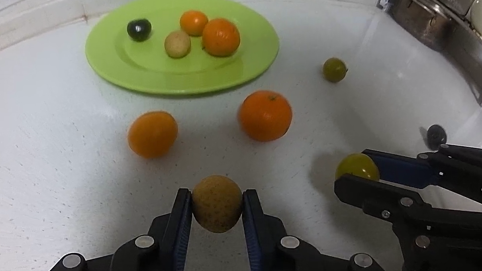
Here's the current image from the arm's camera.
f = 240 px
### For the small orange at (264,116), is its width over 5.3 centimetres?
nope

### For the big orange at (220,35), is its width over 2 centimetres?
yep

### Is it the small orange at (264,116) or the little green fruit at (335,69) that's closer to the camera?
The small orange, by the look of it.

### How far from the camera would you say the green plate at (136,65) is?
I'd estimate 22.8 centimetres.

